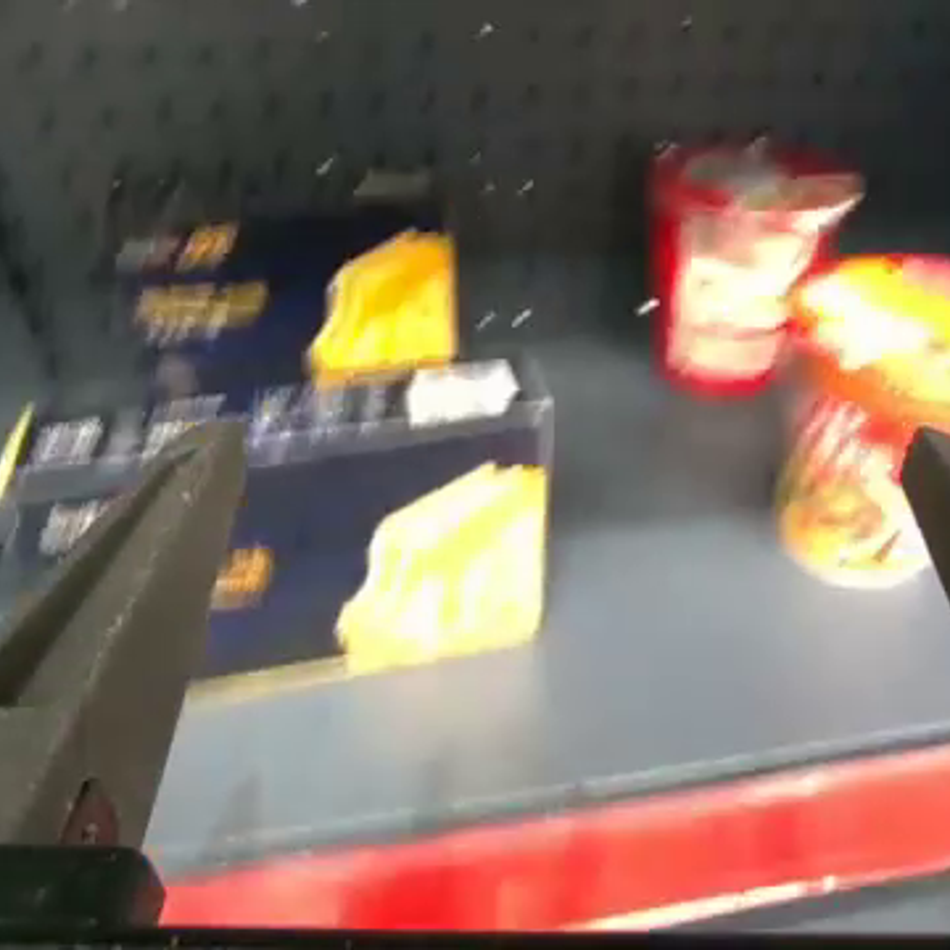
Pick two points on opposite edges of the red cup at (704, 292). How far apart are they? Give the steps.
Real size: about 11.8 cm
Edge pixels: (666, 370), (773, 155)
Apparent size = sqrt((773 - 666)^2 + (370 - 155)^2) = 240 px
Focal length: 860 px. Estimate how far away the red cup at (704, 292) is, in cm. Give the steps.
Distance from the camera = focal length * real size / apparent size = 860 * 11.8 / 240 = 42.3 cm
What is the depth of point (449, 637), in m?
0.314
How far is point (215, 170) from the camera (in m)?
0.404
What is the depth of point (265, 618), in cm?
28.3
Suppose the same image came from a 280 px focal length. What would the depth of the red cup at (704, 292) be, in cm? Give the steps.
Distance from the camera = focal length * real size / apparent size = 280 * 11.8 / 240 = 13.8 cm
